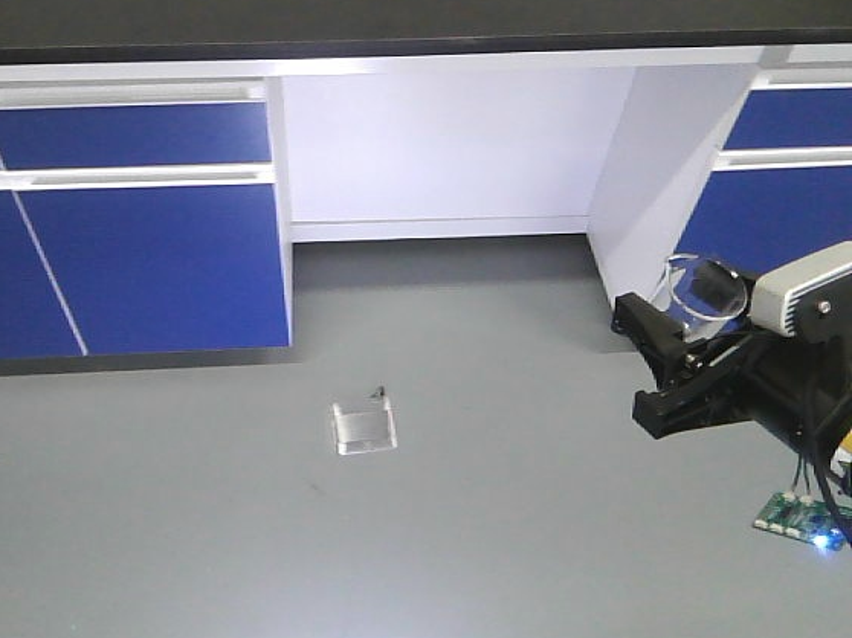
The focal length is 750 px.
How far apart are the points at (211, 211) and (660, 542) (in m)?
0.969
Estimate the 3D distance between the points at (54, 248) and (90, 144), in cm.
24.5
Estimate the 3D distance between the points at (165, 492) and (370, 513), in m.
0.385
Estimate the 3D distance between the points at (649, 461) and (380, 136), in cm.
83.2
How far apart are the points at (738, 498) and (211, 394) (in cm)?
103.0
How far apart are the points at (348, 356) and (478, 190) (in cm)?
46.8
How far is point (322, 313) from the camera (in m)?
1.673
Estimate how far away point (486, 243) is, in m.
1.768
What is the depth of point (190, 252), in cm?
127.8
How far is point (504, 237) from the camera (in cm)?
176.1
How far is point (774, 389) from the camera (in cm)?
38.3
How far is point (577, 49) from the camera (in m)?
1.018
